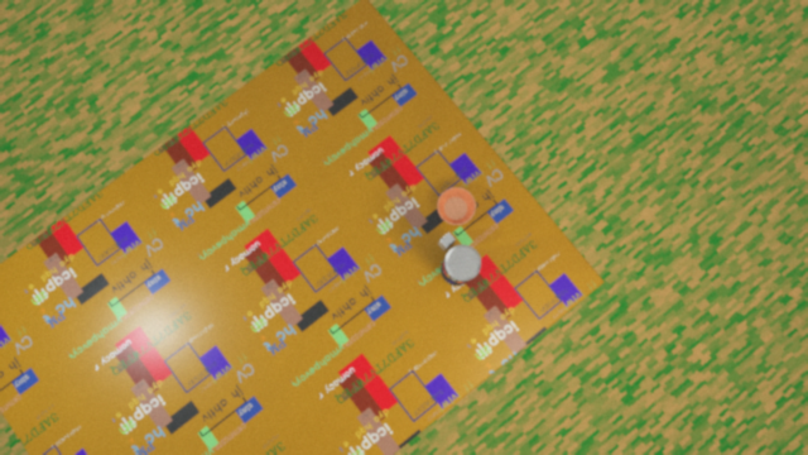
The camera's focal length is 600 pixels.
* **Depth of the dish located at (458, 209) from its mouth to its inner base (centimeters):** 2.0
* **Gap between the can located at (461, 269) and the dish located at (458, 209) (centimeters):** 4.6
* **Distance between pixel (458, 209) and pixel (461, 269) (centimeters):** 17.4
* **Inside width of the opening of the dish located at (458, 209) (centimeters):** 6.0
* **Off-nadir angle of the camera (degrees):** 9
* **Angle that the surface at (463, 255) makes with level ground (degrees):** 0
